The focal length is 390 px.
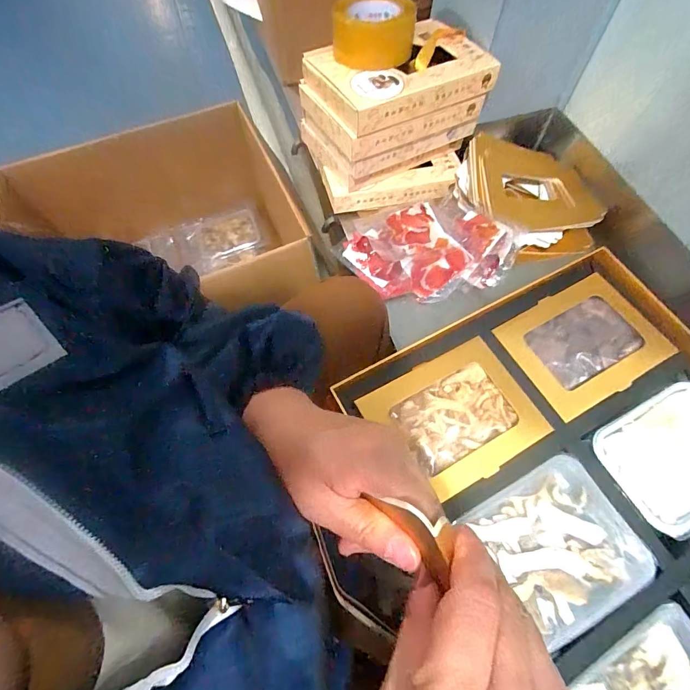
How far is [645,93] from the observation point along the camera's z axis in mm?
662

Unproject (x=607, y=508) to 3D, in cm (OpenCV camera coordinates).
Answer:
(25.2, 15.6, 37.9)

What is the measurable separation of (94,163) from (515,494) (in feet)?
3.896

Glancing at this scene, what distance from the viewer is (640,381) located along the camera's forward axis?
1.475 feet

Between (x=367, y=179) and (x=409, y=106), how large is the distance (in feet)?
0.434

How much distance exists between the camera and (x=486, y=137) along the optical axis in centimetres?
71.6

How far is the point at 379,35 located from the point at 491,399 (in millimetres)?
561

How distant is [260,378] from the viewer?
0.274 metres

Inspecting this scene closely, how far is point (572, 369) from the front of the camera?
0.458 m

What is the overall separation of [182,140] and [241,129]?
16.9 cm

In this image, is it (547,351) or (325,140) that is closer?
(547,351)

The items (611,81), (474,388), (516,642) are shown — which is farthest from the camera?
(611,81)

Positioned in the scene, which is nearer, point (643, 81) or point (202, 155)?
point (643, 81)

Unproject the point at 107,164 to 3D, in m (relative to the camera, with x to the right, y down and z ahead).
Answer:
(-0.622, -0.474, 0.998)

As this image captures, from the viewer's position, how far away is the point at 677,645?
0.353 meters

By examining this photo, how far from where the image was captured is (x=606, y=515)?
0.377m

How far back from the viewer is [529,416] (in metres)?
0.431

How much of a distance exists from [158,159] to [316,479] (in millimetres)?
1077

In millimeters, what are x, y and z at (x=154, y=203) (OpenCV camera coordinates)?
(-562, -417, 1124)

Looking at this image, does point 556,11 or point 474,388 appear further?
point 556,11

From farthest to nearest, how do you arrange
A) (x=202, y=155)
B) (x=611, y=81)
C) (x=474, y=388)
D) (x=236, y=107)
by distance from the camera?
1. (x=202, y=155)
2. (x=236, y=107)
3. (x=611, y=81)
4. (x=474, y=388)

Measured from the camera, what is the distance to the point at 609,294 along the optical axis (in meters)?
0.492

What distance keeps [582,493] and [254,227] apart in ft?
3.119
